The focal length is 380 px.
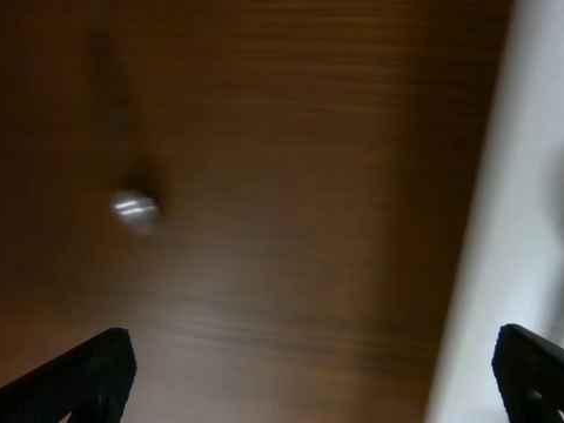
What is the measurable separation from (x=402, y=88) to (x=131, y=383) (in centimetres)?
17.1

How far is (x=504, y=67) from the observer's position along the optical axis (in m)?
0.171

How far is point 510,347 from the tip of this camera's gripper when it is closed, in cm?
4.7

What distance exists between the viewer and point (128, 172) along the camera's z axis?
25.4 cm

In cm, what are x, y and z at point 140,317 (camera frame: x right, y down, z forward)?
(-10.6, 8.1, 29.9)

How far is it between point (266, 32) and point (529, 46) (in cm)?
12.8

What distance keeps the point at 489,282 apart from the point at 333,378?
13.0 centimetres

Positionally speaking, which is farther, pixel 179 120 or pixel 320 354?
pixel 320 354

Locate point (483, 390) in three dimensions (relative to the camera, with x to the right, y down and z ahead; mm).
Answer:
(134, 119, 240)

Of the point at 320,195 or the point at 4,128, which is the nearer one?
the point at 320,195

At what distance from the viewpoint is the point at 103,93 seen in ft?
0.782

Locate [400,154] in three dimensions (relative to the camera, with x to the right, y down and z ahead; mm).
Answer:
(64, -31, 202)

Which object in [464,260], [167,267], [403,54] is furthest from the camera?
[167,267]

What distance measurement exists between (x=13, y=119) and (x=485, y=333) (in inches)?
13.09

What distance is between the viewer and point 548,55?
16.3 cm

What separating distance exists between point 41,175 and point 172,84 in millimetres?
123

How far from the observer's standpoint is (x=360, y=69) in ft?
0.632

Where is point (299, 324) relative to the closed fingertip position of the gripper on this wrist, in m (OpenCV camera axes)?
(0.004, 0.044, 0.168)

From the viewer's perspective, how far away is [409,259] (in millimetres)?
222

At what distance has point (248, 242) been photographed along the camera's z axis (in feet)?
0.818

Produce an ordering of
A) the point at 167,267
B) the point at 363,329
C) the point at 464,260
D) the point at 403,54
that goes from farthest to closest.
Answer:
the point at 167,267 > the point at 363,329 > the point at 464,260 > the point at 403,54

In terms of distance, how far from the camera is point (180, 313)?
28.6 cm

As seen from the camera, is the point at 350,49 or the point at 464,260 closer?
the point at 350,49

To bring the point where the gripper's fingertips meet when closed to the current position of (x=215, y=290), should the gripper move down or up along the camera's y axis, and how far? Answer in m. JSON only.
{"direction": "down", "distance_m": 0.021}

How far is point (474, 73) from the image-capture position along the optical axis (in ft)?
0.579

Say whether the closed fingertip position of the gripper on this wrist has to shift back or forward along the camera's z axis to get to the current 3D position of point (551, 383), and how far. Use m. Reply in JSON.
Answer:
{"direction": "back", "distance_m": 0.026}

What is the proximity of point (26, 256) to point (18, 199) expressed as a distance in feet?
0.157
